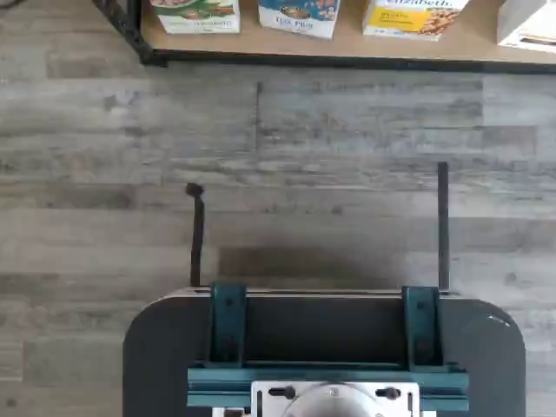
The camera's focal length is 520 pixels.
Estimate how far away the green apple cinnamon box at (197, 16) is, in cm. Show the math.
Real span: about 12.7 cm
Edge pixels: (159, 16), (239, 16)
Span in pixels = 239 - 159 = 80 px
Distance from the camera = focal length * real span / span in pixels = 520 * 12.7 / 80 = 82.5 cm
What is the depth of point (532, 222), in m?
0.98
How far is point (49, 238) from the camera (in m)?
1.00
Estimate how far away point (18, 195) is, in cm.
99.8
